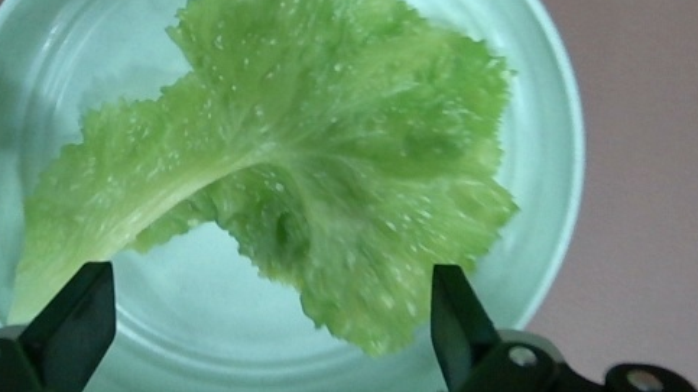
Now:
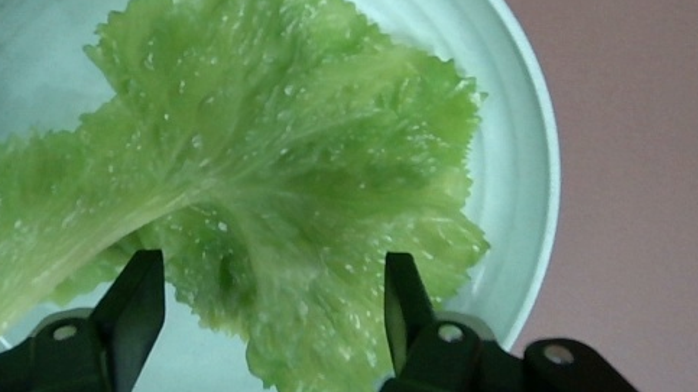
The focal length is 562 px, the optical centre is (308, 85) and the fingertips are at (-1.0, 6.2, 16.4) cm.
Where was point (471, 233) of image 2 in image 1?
[502, 196]
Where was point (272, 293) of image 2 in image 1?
[323, 241]
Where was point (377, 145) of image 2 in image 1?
[416, 117]
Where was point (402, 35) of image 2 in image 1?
[438, 19]
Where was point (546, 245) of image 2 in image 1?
[572, 211]
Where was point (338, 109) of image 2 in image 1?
[382, 83]
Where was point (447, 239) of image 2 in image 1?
[479, 201]
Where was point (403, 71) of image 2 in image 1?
[439, 50]
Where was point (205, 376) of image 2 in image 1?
[264, 323]
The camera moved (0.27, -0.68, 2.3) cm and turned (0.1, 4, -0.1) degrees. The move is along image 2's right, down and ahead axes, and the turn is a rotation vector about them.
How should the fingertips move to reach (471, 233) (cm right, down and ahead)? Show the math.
In image 1: (502, 196)
Lens distortion: small
Without the rotation = (502, 196) rotated by (-0.1, -4, 0.1) degrees = (459, 195)
Disparity in y = 195 − 233 = -38 px
Pixels from centre = 195 − 85 = 110 px
Depth = (focal length × move down − pixels from centre × move ahead) / disparity = (562 × (-0.68) − 110 × 2.3) / (-38) = (-382.16 − 253) / (-38) = -635.16 / (-38) = 16.7 cm
Right of the camera = (x − centre x) × depth / focal length = (471 − 308) × 16.7 / 562 = 4.8 cm
Down from the camera = (y − centre y) × depth / focal length = (233 − 85) × 16.7 / 562 = 4.4 cm
Offset = (right, down, depth) − fingertips = (4.8, 4.4, 16.7) − (-1.0, 6.2, 16.4) = (5.8, -1.8, 0.3) cm
Between the fingers? no
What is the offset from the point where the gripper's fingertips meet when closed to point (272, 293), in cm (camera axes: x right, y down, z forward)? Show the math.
In image 1: (323, 241)
Lens distortion: small
Without the rotation = (323, 241) rotated by (-0.1, -4, 0.1) degrees = (283, 242)
Disparity in y = 242 − 293 = -51 px
Pixels from centre = 242 − 85 = 157 px
Depth = (focal length × move down − pixels from centre × move ahead) / disparity = (562 × (-0.68) − 157 × 2.3) / (-51) = (-382.16 − 361.1) / (-51) = -743.26 / (-51) = 14.6 cm
Right of the camera = (x − centre x) × depth / focal length = (272 − 308) × 14.6 / 562 = -0.9 cm
Down from the camera = (y − centre y) × depth / focal length = (293 − 85) × 14.6 / 562 = 5.4 cm
Offset = (right, down, depth) − fingertips = (-0.9, 5.4, 14.6) − (-1.0, 6.2, 16.4) = (0.1, -0.8, -1.8) cm
Between the fingers? yes
